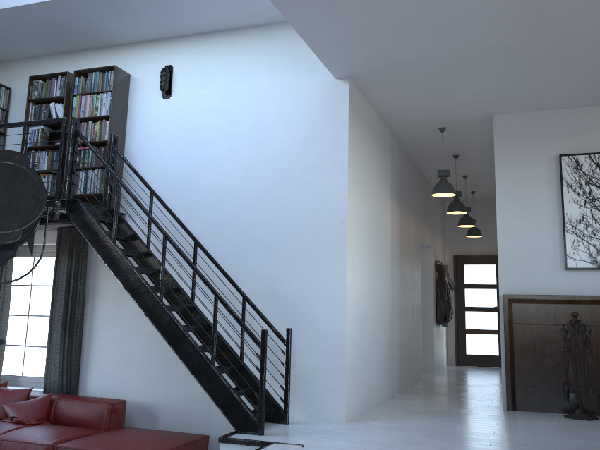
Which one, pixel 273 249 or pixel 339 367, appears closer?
pixel 339 367

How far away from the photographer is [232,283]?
6.00 meters

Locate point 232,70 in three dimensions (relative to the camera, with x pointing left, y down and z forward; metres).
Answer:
(0.73, -1.66, 6.68)

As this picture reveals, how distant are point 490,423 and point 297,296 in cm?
214

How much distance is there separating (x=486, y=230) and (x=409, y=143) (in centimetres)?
478

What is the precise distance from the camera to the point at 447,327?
1264 centimetres

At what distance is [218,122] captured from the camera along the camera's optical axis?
6.65 meters

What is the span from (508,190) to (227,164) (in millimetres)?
3187

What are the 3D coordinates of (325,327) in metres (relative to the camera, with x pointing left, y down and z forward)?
(-0.24, 0.96, 5.94)

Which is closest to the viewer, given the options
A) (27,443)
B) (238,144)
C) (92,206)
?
(27,443)

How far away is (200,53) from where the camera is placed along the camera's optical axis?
22.5 ft

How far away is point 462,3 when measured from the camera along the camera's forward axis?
15.3 ft

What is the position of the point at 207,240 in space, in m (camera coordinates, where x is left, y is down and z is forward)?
(0.96, 0.16, 6.50)

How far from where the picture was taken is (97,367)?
6.75m

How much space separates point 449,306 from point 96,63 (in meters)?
7.31

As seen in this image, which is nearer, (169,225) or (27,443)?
(27,443)

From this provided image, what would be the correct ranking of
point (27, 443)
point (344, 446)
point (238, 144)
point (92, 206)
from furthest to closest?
1. point (238, 144)
2. point (92, 206)
3. point (27, 443)
4. point (344, 446)

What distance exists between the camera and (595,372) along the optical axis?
21.4 feet

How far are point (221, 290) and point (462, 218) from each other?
211 inches

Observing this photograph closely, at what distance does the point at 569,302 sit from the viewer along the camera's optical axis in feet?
21.9

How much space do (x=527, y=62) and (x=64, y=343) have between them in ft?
18.1

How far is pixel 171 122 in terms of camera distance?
686 cm

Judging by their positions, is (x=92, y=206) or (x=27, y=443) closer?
(x=27, y=443)
